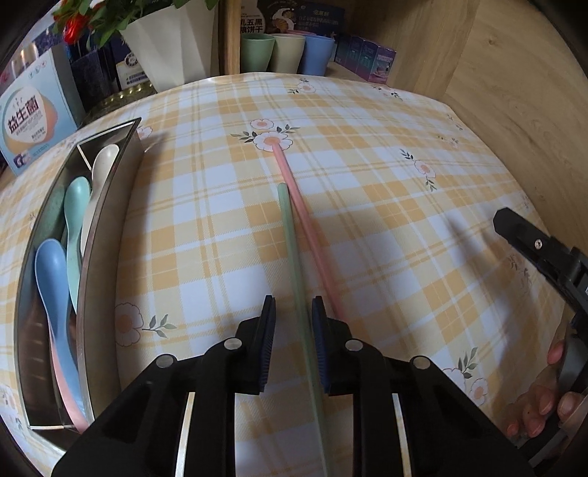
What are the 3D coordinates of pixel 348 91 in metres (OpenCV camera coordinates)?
(0.100, -0.271, 0.326)

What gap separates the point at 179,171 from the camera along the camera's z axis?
18.1 centimetres

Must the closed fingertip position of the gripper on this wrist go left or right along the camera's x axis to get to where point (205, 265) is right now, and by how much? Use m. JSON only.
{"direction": "left", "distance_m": 0.056}

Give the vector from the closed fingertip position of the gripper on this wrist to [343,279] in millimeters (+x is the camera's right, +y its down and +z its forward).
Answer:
(34, -12, 15)

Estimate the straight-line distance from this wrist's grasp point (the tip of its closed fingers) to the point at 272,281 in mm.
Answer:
19

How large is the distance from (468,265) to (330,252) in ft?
0.445

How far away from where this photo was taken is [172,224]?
152mm

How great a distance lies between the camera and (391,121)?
0.923 ft

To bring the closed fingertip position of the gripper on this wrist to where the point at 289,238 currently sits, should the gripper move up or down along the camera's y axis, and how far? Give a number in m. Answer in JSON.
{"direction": "up", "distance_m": 0.038}

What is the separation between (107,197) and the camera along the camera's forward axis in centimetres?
11.6

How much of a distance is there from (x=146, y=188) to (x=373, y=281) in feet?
0.659

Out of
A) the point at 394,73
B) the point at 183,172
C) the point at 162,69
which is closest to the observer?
the point at 183,172

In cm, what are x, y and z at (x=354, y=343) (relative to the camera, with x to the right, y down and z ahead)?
(2.3, 3.7, 7.6)

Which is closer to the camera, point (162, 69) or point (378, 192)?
point (378, 192)

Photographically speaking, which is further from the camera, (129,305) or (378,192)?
(378,192)

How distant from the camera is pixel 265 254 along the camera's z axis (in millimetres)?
148

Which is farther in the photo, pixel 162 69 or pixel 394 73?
pixel 394 73

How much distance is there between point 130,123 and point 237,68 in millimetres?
212

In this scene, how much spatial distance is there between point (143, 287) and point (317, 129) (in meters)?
0.233

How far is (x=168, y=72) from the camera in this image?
0.245m

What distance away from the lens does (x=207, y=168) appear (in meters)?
0.184

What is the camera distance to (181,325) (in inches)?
4.64

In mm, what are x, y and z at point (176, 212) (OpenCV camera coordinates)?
(-90, -25, 158)

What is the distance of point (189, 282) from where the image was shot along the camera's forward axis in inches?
5.20

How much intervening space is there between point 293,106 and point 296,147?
0.099 meters

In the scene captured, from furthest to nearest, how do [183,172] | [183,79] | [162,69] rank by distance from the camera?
[183,79] > [162,69] > [183,172]

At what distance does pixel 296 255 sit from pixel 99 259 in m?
0.131
